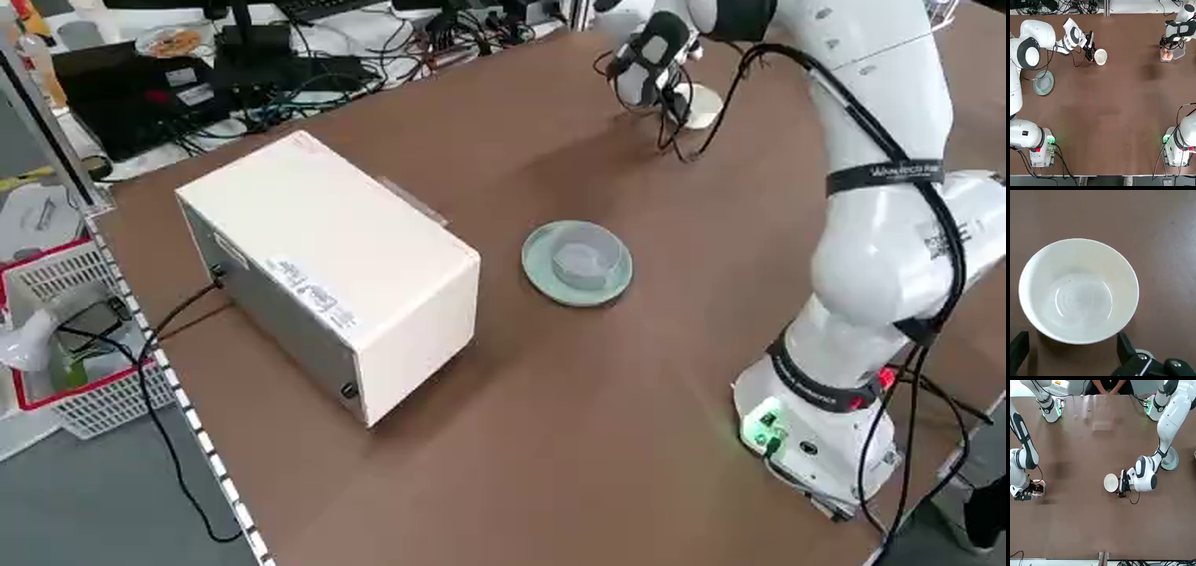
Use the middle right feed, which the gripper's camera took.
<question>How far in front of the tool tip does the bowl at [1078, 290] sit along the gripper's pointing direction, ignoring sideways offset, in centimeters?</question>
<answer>4.5 centimeters</answer>
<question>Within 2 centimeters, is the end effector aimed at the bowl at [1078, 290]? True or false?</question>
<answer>false</answer>
